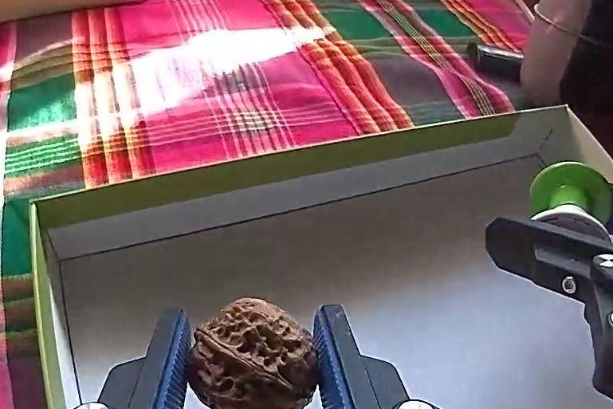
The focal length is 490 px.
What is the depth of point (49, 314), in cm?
13.3
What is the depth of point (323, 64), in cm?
26.2
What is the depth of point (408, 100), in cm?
24.9
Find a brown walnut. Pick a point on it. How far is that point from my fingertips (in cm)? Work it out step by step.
Where the fingertips would meet: pixel (248, 323), depth ≈ 13.1 cm
Brown walnut: pixel (251, 364), depth ≈ 9.9 cm
Ahead = object depth - fingertip depth = 9.9 - 13.1 = -3.2 cm
Right of the fingertips ≈ 0.1 cm
Down from the fingertips ≈ 0.1 cm
Distance = √(ahead² + right² + down²) = √((-3.2)² + 0.1² + 0.1²) = 3.2 cm
